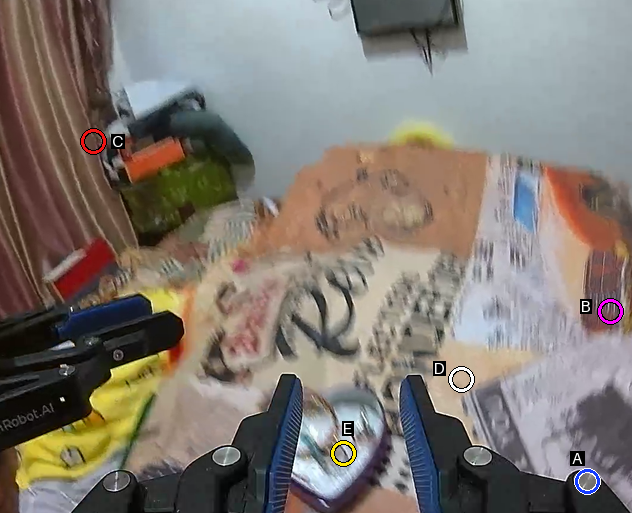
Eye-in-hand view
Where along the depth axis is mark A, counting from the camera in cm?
The depth is 5.4 centimeters.
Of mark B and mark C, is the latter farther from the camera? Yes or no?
Yes
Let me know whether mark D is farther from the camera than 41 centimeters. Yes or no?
No
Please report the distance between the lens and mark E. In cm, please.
I'd estimate 24.0 centimeters.
